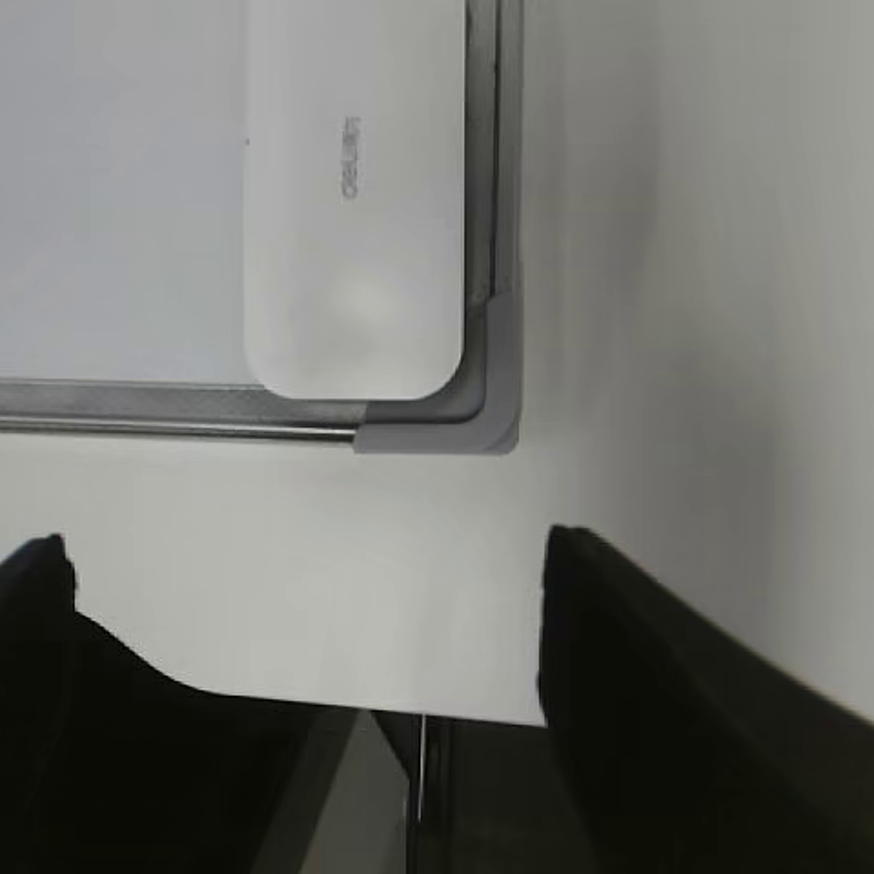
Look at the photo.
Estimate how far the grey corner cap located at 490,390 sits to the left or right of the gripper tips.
right: 6.1 centimetres

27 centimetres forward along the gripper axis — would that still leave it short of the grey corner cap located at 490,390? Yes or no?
no

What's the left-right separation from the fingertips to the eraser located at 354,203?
right: 1.9 centimetres

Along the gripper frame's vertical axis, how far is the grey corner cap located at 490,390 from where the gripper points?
down: 3.8 centimetres

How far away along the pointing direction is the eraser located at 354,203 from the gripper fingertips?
17.6 centimetres

